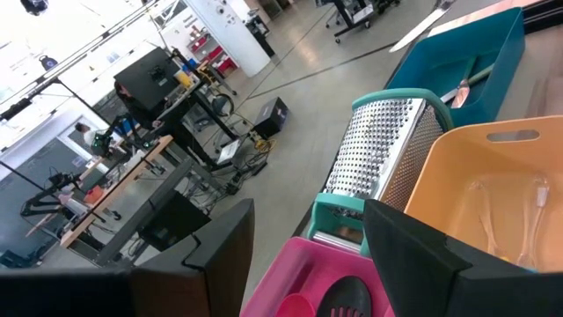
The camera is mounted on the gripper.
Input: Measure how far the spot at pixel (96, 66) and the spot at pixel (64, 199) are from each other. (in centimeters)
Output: About 255.4 cm.
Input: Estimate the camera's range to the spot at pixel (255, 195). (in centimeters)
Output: About 261.2 cm.
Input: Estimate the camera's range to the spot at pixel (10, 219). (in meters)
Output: About 3.648 m.
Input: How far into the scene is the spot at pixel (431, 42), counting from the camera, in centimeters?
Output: About 59.8 cm.
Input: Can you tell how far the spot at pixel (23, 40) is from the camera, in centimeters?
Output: About 354.7 cm.
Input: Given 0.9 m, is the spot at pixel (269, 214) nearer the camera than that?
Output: No.
